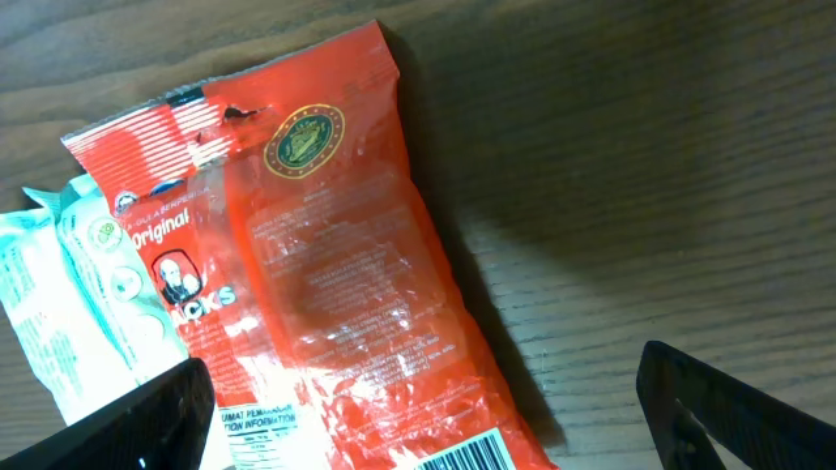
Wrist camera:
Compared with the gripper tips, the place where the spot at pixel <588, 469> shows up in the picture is lower.
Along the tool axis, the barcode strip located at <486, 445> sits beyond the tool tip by 14 mm.
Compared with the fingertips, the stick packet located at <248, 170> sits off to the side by 52 mm to the left.
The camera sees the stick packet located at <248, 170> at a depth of 131 mm.
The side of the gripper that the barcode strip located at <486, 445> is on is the right.
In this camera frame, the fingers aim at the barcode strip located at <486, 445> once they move down.
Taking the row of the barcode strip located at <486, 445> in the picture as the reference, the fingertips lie above it.
